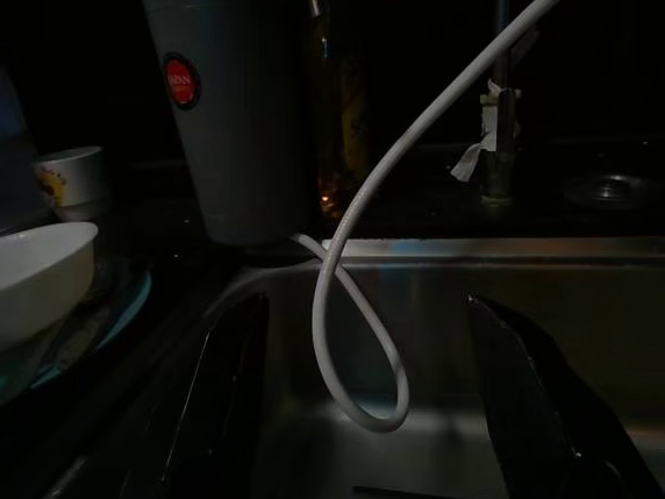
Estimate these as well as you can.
How far from the camera would you say pixel (x=164, y=477) is?
(A) 9.8 centimeters (B) 6.1 centimeters (C) 2.4 centimeters (D) 3.8 centimeters
B
Is pixel (x=347, y=451) more distant from the camera than 20 centimeters?
(A) No (B) Yes
B
What depth does the camera see pixel (x=20, y=130) at?
(A) 106.6 centimeters (B) 204.6 centimeters (C) 55.5 centimeters (D) 392.7 centimeters
C
In this photo, does pixel (x=26, y=487) lie less than 40 centimeters from the point the shot was taken from?
(A) No (B) Yes
B
Please tell me the depth of pixel (x=469, y=443) as seen from the camera.
(A) 30.0 centimeters (B) 47.2 centimeters
B
